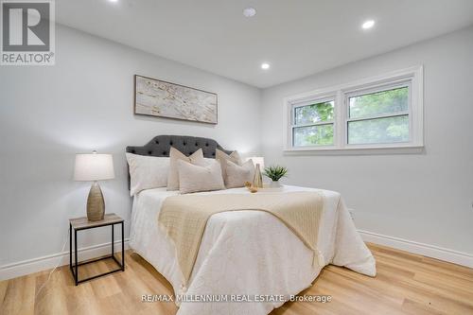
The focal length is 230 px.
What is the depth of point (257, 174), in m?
2.581
